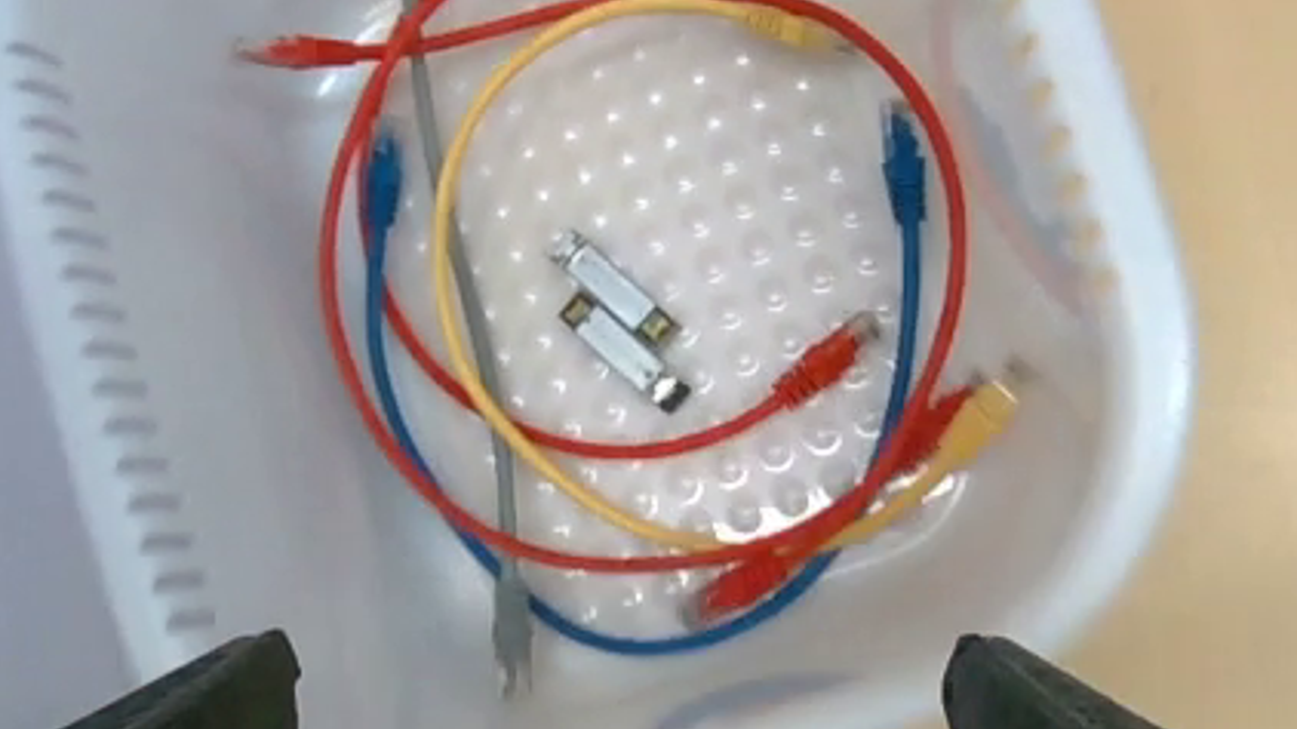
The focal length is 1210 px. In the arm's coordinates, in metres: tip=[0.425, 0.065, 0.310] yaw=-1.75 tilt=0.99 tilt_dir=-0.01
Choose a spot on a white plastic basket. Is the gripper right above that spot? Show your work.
White plastic basket: pixel (75, 293)
Spot straight below the gripper: (853, 635)
Error right in the image ≈ -0.207 m
Error up in the image ≈ 0.100 m
Image right, in the arm's axes = (cos(yaw), sin(yaw)) = (cos(-1.75), sin(-1.75)) = (-0.178, -0.984)
Image up, in the arm's axes = (-sin(yaw), cos(yaw)) = (0.984, -0.178)
Move = error right * image right + error up * image up = -0.207 * (-0.178, -0.984) + 0.100 * (0.984, -0.178) = (0.135, 0.186) m
Target = tip + move = (0.425, 0.065) + (0.135, 0.186) = (0.560, 0.251) m
Length of the move = sqrt(0.135^2 + 0.186^2) = 0.230 m
Lined up (within 0.02 m)? 0.230 >= 0.02, so no
